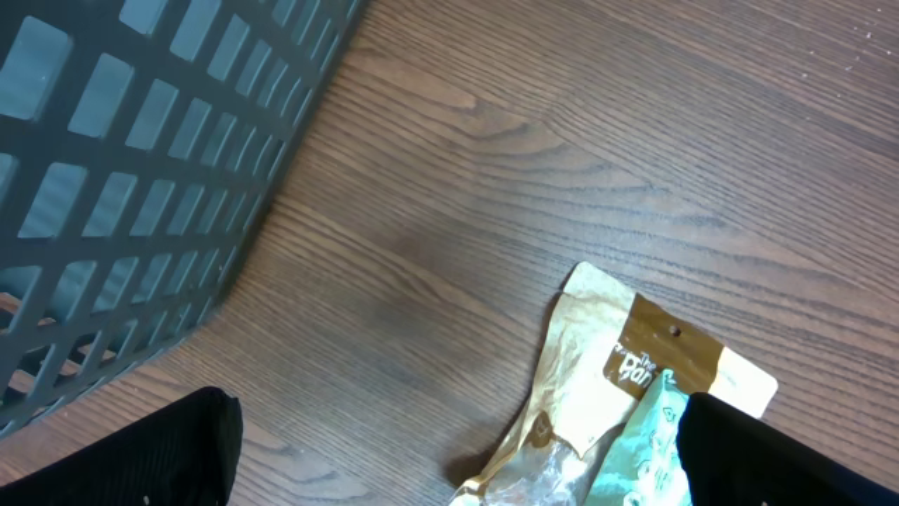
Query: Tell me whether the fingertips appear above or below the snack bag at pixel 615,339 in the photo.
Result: The fingertips appear below the snack bag at pixel 615,339 in the photo.
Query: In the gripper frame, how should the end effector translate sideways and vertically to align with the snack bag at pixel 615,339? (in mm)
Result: Shift 105 millimeters to the right and 103 millimeters down.
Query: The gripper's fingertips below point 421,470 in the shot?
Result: No.
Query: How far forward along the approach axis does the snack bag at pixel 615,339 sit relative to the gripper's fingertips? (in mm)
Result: It's 166 millimeters.
